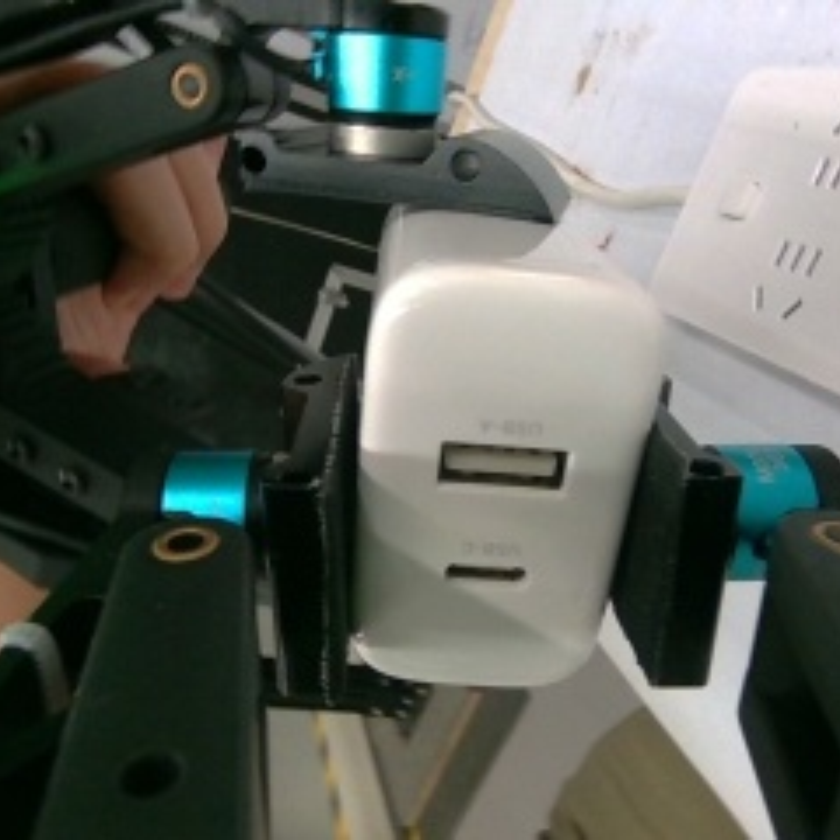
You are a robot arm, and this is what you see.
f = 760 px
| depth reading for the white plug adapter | 8.2 cm |
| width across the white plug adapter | 3.2 cm |
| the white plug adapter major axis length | 6.2 cm |
